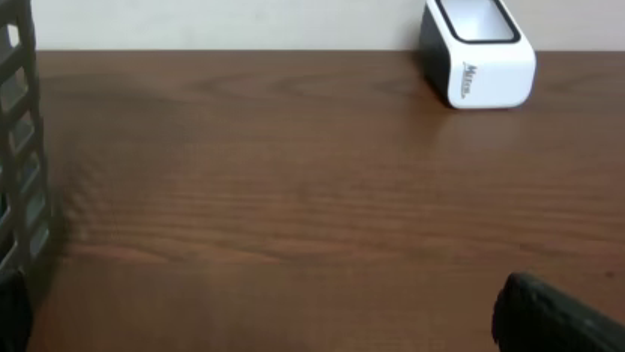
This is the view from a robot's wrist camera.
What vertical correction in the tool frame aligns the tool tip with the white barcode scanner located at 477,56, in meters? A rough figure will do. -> 0.07m down
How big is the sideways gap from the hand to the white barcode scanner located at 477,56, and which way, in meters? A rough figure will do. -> 0.21m to the right
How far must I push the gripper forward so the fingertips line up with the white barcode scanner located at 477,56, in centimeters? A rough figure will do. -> 38cm
